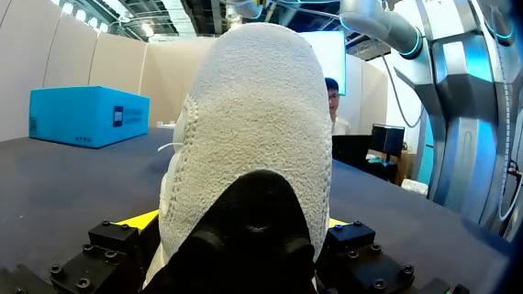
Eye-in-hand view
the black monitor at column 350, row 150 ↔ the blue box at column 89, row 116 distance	41.1 inches.
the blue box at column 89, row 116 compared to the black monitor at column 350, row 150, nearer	The blue box.
